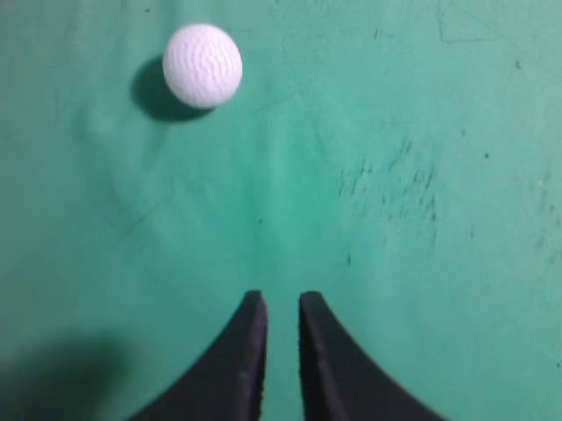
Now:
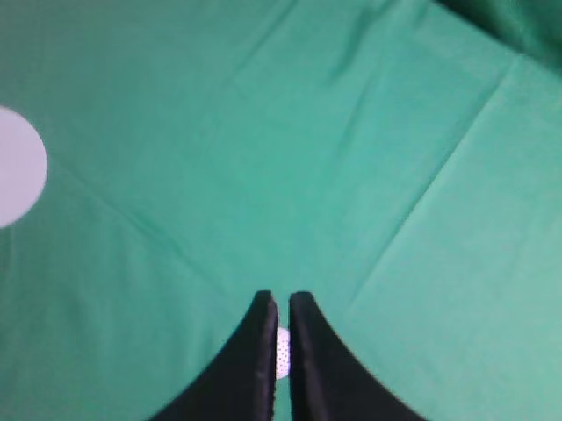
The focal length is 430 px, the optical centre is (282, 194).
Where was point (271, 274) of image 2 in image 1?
out of view
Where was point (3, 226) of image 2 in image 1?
out of view
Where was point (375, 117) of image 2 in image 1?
out of view
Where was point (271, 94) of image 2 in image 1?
out of view
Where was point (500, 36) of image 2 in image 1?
out of view
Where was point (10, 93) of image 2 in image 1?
out of view
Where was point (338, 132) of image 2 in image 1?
out of view
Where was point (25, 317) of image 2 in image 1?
out of view
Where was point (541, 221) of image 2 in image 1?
out of view
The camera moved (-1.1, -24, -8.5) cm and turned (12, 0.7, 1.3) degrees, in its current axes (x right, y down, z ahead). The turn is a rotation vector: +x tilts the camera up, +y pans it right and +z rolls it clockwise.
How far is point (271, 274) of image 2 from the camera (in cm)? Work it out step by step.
In image 1: out of view, so can't triangulate
Depth: about 38.4 cm
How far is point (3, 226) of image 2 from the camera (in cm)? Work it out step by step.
In image 1: out of view, so can't triangulate
Depth: about 39.5 cm
